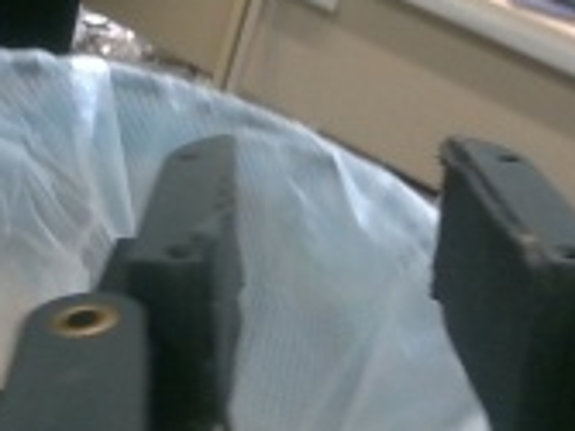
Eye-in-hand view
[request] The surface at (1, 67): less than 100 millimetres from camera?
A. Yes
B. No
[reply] B
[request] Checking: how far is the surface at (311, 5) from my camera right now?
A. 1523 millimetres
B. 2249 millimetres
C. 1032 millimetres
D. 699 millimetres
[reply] A
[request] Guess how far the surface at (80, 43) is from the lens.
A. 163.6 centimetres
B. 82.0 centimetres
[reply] A
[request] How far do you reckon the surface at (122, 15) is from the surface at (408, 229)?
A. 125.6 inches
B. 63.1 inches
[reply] B
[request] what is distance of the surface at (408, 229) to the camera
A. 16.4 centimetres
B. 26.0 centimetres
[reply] B
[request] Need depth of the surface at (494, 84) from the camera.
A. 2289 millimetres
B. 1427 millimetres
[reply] B
